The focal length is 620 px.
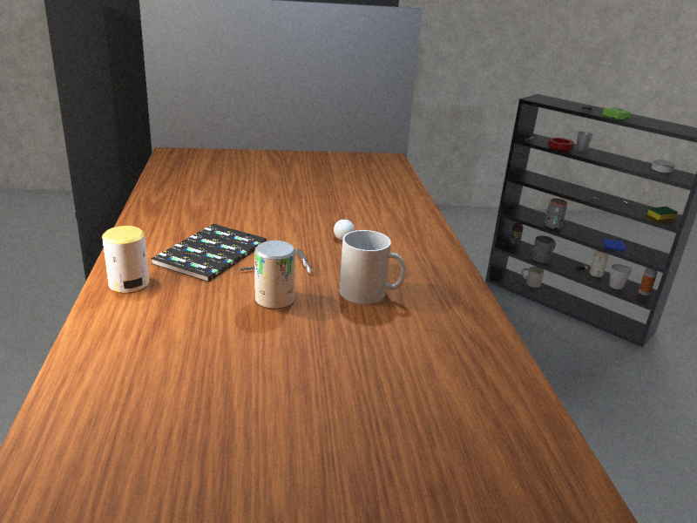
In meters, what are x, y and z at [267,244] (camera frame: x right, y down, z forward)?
(-0.149, -0.031, 1.149)

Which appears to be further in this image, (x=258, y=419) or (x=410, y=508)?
(x=258, y=419)

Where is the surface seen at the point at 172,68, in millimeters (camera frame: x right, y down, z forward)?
(-527, -577, 1863)

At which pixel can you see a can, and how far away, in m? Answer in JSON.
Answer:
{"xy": [274, 274], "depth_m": 1.120}

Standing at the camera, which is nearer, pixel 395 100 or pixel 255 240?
pixel 255 240

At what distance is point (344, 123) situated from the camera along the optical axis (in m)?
2.00

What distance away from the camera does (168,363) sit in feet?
3.26

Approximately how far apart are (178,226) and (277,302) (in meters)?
0.44

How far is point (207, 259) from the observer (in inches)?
50.81

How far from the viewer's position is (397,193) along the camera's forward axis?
1.74 m

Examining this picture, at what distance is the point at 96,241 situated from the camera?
6.847 feet

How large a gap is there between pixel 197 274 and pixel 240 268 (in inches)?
3.37

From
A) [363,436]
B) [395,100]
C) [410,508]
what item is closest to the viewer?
[410,508]

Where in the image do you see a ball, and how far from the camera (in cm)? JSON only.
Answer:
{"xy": [342, 228], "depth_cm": 141.3}

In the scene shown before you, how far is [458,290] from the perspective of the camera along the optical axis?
4.151 feet

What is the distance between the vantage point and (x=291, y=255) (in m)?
1.12

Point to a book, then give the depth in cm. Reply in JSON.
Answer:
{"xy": [208, 252], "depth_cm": 131.9}

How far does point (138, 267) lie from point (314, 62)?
100.7 centimetres

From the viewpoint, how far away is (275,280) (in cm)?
112.6

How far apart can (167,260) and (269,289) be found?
0.894 feet
